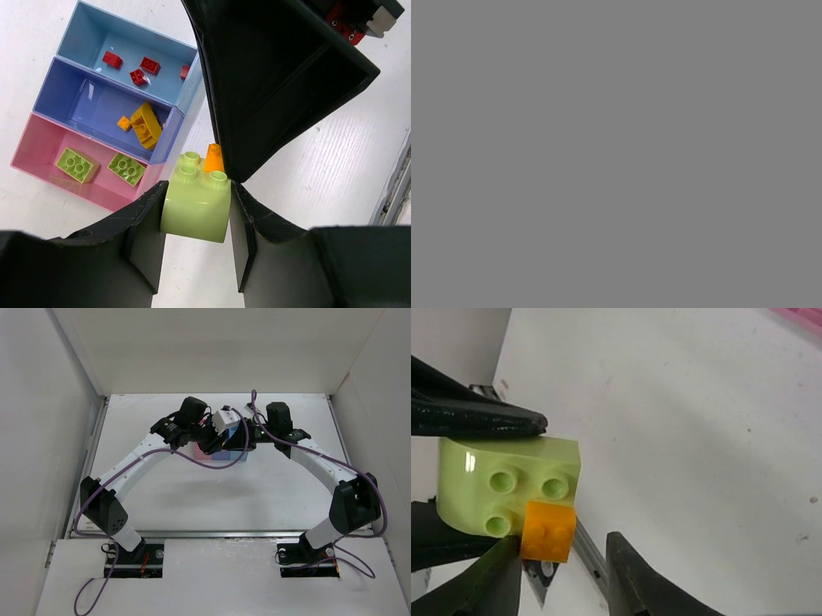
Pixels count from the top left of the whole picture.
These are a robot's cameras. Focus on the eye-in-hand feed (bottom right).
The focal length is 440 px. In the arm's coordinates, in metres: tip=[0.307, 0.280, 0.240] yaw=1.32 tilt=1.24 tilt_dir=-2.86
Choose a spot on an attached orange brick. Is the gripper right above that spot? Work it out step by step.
Attached orange brick: at (550, 530)
Where the gripper would land: (563, 541)
Gap right in the picture ≈ 0.008 m, ignoring height (the point only appears left of the landing spot because of the viewpoint)
Gap up in the picture ≈ 0.004 m
Picture right, in the arm's axes = (cos(yaw), sin(yaw)) = (cos(1.32), sin(1.32)) = (0.248, 0.969)
Picture up, in the arm's axes = (-sin(yaw), cos(yaw)) = (-0.969, 0.248)
Move = gap right × picture right + gap up × picture up = 0.008 × (0.248, 0.969) + 0.004 × (-0.969, 0.248) = (-0.002, 0.009) m
New position = tip + move = (0.307, 0.280) + (-0.002, 0.009) = (0.305, 0.289) m
Length of the move = √((-0.002)² + 0.009²) = 0.009 m
Lined up (within 0.02 m)? 0.009 < 0.02, so yes
